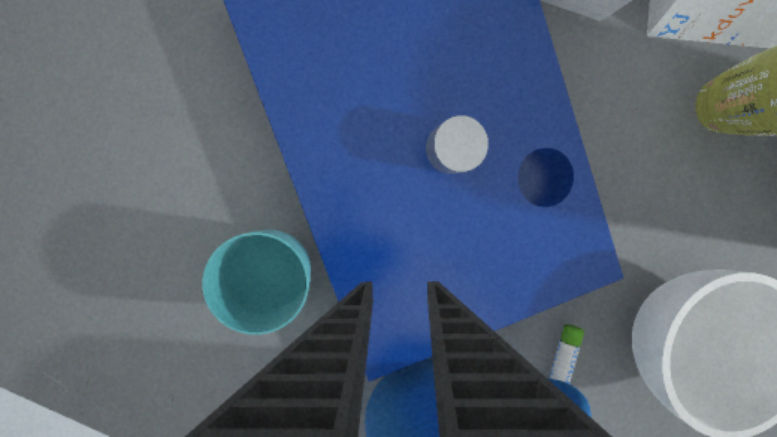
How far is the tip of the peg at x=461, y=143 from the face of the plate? 0.019m
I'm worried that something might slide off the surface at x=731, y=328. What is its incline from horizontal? 54°
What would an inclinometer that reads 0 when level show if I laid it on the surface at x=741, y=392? 75°
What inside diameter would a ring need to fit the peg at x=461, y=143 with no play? 0.025m
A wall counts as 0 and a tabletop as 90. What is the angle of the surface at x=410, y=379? 1°
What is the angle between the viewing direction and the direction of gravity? 7°
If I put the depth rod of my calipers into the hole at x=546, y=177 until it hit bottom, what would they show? 0.017m
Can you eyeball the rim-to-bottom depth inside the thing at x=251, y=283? 0.034m
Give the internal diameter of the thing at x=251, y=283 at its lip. 0.044m
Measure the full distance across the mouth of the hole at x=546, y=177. 0.031m
